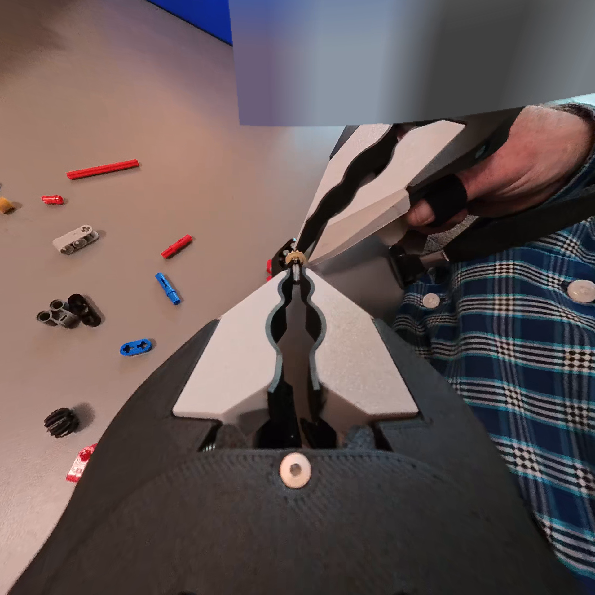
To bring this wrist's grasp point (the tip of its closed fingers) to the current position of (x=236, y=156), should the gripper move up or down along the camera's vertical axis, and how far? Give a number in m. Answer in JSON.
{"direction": "up", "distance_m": 0.113}

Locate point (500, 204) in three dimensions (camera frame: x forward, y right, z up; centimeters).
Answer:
(18.4, 14.9, 6.9)

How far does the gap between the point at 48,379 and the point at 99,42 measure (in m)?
0.331

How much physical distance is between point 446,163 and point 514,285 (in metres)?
0.065

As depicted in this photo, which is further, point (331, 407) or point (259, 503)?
point (331, 407)

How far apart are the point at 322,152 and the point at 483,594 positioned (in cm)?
28.8

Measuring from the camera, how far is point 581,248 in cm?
13.1

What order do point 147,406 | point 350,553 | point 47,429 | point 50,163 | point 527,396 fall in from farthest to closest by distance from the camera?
point 50,163 → point 47,429 → point 527,396 → point 147,406 → point 350,553

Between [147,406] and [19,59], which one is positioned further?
[19,59]

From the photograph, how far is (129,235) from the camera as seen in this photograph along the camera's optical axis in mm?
175

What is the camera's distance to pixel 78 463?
11.6cm

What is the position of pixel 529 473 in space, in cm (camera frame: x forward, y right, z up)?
(8.6, 8.0, -6.1)

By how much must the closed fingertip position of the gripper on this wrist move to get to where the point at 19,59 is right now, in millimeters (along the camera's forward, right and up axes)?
(70, -247, 195)

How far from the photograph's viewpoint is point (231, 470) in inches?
1.94

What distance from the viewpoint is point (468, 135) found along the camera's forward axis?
0.119 meters

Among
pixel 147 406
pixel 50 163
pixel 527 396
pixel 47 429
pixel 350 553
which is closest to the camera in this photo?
pixel 350 553

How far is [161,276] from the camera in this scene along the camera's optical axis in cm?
16.2

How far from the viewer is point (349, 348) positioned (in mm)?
82

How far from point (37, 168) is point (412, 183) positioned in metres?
0.257

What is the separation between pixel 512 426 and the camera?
0.093 metres

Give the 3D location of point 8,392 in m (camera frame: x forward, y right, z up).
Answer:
(0.128, -0.148, -0.048)

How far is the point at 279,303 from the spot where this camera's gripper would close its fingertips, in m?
0.052

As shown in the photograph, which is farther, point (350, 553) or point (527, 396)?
point (527, 396)

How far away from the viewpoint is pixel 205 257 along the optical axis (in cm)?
18.0

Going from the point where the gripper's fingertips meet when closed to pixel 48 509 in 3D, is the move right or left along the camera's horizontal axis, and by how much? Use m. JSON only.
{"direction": "left", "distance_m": 0.113}

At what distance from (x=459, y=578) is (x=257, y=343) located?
0.215 feet

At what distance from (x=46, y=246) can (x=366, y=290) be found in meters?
0.221
